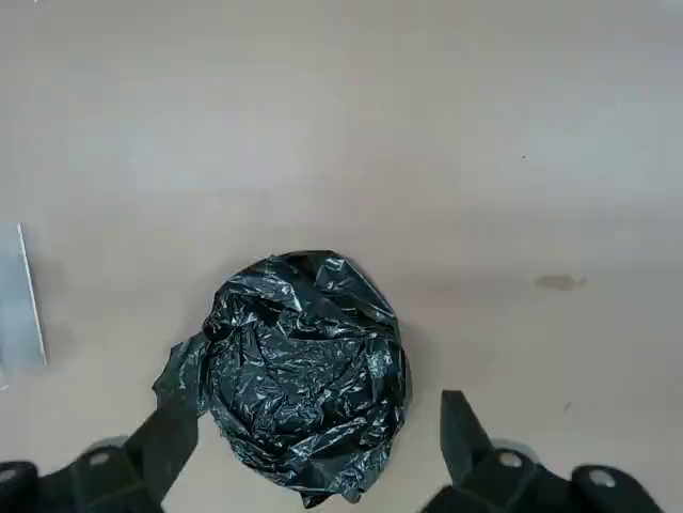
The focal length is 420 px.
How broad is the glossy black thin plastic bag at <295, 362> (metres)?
0.328 metres
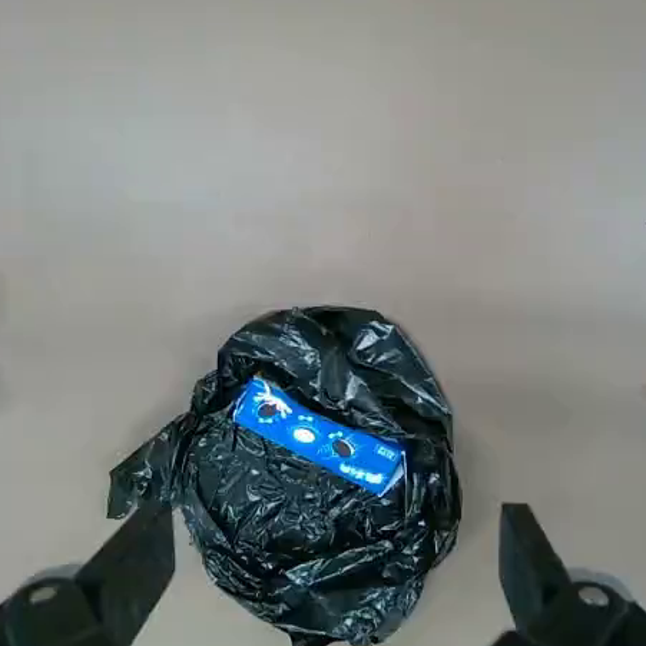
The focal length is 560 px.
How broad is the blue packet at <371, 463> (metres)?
0.048 metres
